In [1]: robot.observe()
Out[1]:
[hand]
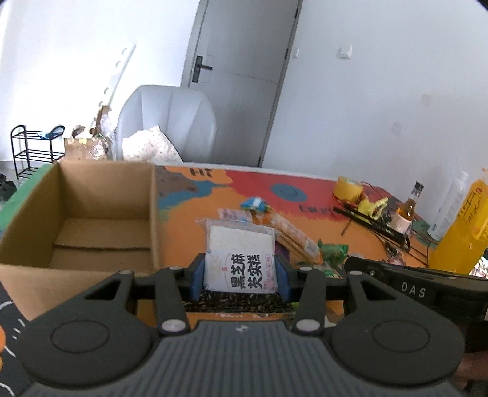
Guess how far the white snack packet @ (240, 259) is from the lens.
5.6in
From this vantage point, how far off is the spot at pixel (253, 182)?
22.2in
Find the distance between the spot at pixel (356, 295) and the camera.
2.9in
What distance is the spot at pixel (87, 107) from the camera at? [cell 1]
58.3in
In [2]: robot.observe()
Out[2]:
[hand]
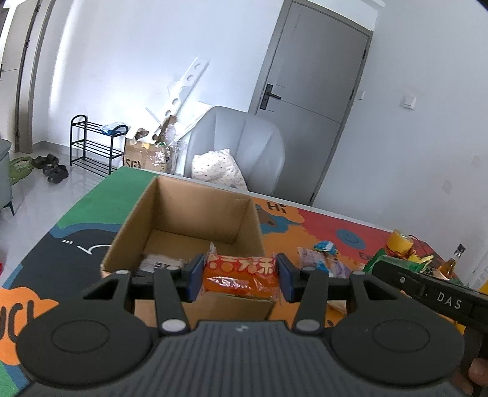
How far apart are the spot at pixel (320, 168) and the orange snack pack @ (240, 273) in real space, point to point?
83.8in
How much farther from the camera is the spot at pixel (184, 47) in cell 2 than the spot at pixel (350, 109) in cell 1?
20.3in
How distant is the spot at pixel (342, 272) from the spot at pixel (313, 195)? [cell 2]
76.6in
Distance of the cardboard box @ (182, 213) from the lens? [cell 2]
13.9in
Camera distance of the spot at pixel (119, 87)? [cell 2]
67.7in
